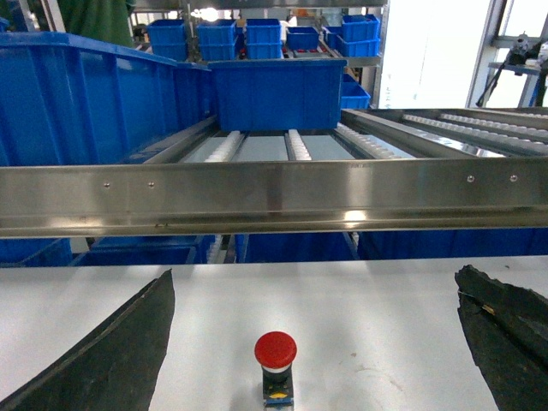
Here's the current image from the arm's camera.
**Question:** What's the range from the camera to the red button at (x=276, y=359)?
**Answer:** 298 millimeters

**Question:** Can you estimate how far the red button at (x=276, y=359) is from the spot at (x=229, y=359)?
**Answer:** 109 millimeters

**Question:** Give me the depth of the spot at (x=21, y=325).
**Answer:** 441 millimeters

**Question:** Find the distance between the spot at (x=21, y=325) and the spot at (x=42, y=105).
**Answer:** 278 millimeters

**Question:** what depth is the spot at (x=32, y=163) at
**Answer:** 436 millimeters

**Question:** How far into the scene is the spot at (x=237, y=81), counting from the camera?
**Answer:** 855 millimeters

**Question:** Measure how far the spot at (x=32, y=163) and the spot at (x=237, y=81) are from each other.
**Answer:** 536 millimeters

